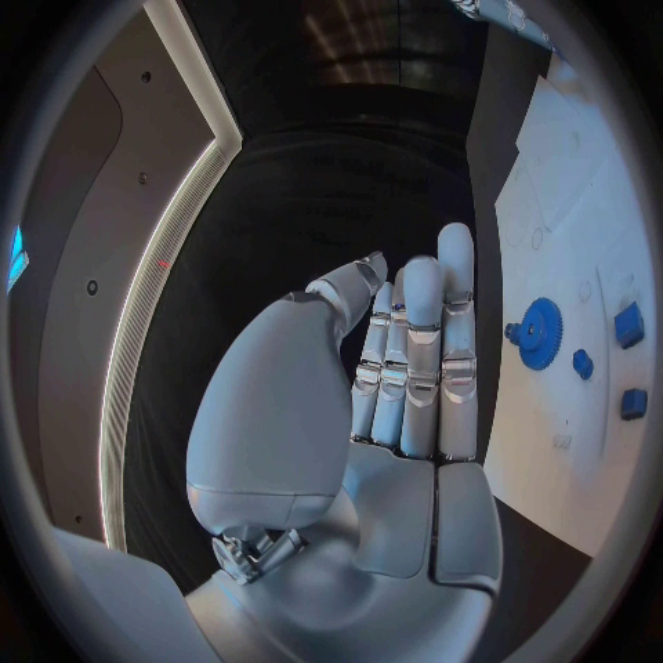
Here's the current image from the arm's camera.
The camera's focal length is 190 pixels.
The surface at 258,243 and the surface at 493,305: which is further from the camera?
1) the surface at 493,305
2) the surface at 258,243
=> 2)
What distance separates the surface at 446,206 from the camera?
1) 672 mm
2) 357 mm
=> 1)
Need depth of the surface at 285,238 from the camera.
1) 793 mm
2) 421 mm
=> 1)
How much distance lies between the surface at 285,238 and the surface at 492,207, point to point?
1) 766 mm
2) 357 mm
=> 1)
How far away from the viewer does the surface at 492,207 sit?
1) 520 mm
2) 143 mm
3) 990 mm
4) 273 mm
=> 4)
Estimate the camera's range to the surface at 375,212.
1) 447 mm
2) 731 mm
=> 2)
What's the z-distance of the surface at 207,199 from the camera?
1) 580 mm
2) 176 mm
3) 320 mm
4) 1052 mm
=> 4)
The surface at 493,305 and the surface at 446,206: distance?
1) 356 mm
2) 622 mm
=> 2)
